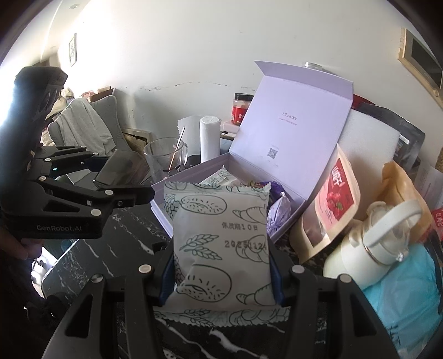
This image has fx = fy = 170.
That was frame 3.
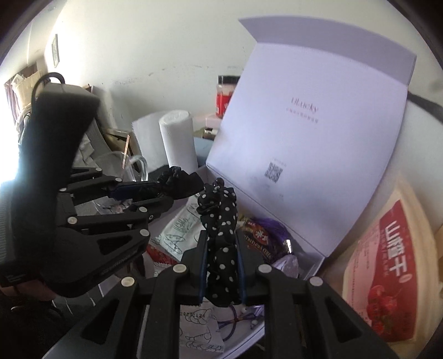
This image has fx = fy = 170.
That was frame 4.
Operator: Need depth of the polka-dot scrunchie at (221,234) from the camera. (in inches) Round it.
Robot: about 4 inches
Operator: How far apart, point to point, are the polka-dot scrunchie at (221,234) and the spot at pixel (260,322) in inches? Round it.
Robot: about 5 inches
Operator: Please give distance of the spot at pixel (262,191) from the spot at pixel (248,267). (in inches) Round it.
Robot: about 6 inches
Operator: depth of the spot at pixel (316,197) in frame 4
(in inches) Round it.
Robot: about 6 inches
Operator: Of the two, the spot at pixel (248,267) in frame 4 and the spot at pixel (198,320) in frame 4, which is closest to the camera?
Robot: the spot at pixel (248,267) in frame 4
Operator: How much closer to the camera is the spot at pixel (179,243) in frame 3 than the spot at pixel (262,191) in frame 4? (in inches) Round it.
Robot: 5 inches
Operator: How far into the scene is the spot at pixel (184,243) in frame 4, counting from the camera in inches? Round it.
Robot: about 7 inches
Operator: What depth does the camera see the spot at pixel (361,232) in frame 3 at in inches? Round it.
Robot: about 6 inches
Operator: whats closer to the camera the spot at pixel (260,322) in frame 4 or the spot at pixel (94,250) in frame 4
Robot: the spot at pixel (94,250) in frame 4
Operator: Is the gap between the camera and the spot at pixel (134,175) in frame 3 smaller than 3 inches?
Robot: nope
